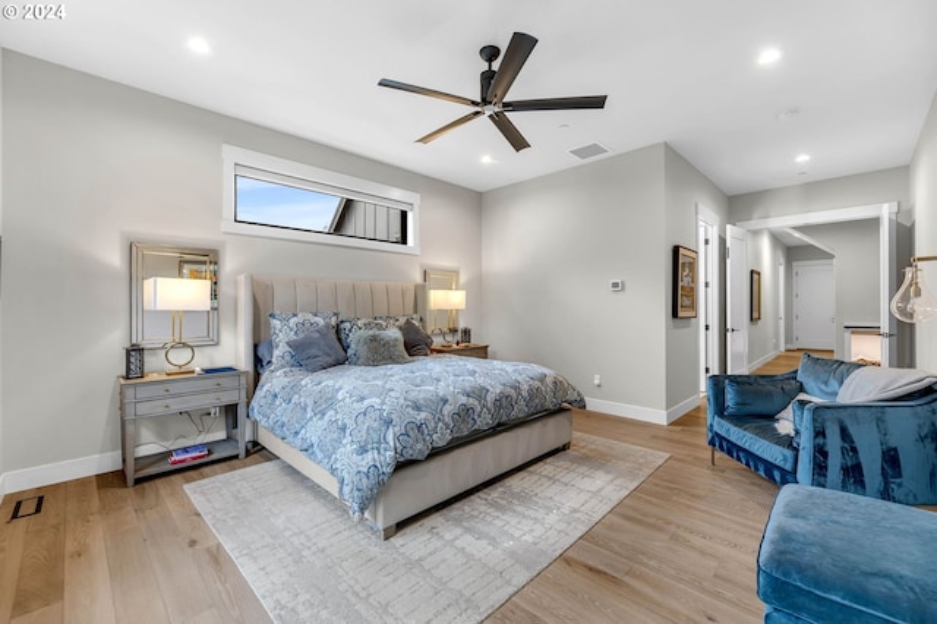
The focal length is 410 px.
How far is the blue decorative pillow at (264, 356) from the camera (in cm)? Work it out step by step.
Edge pixels: (262, 340), (262, 374)
True span ≈ 30.3 cm
Span in the image = 374 - 340 = 34 px
Distance = focal length * true span / span in the image = 410 * 30.3 / 34 = 365.4 cm
